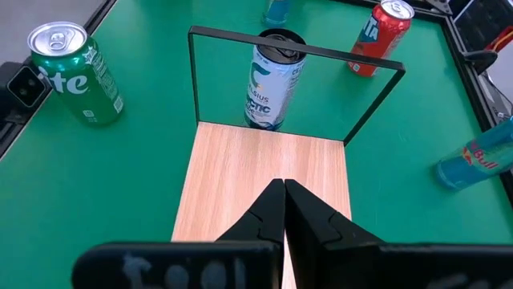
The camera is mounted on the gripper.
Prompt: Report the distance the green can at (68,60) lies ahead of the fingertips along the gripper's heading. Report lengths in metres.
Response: ~0.185 metres

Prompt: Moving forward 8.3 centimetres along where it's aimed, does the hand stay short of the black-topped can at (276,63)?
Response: Yep

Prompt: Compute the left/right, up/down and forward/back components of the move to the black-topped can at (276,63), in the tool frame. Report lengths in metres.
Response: Right 0.006 metres, up 0.041 metres, forward 0.169 metres

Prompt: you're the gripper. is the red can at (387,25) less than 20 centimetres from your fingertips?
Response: Nope

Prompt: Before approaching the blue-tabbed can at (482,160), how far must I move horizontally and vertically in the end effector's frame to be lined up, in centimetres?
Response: Right 27.2 centimetres, down 7.7 centimetres

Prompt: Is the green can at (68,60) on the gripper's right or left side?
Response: Left

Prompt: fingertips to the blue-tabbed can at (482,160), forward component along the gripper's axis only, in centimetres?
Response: ~20.7 centimetres

